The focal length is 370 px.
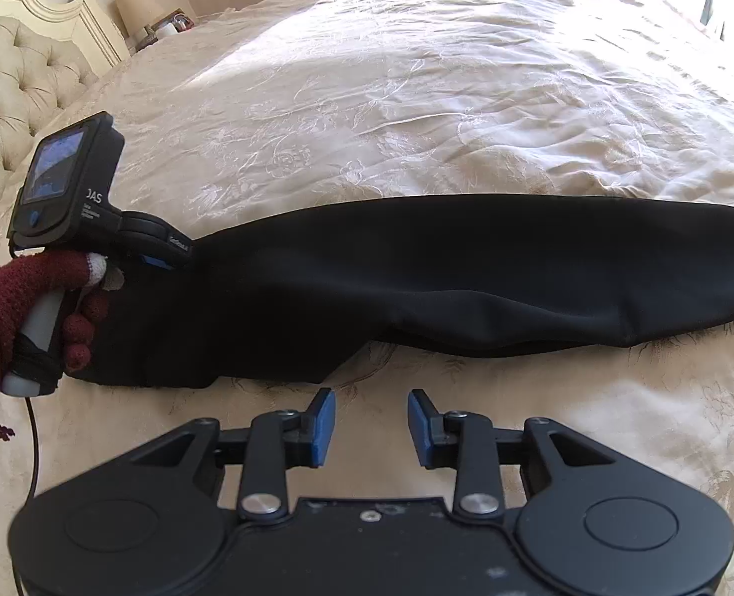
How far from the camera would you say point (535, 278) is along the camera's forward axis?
0.228m

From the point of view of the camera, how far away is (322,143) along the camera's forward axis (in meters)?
0.364

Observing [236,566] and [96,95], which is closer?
[236,566]

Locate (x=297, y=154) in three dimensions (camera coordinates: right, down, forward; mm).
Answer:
(-73, -151, 367)

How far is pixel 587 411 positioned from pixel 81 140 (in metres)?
0.350

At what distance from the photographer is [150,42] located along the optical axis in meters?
1.191

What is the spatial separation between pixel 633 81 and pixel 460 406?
1.518 ft

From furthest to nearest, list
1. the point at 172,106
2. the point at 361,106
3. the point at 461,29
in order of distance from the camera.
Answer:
1. the point at 172,106
2. the point at 461,29
3. the point at 361,106

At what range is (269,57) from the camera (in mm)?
592

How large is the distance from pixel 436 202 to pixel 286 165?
173 millimetres

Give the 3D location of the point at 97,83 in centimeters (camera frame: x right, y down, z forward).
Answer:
(-89.6, -72.0, 83.0)

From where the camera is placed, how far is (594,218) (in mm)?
239

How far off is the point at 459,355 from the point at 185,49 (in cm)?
111.7

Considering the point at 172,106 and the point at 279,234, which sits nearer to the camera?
the point at 279,234

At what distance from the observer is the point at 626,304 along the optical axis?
0.662 ft

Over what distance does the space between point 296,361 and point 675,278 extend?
27.5cm

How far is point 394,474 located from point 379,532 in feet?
0.520

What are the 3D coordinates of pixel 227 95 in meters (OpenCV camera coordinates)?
(-0.238, -0.347, 0.535)

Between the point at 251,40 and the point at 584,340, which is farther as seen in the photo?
the point at 251,40

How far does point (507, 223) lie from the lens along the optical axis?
0.254 meters

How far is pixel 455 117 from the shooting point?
335 millimetres

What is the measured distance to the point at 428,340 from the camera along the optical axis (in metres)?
0.222

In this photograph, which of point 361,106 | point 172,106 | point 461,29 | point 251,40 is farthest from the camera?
point 251,40
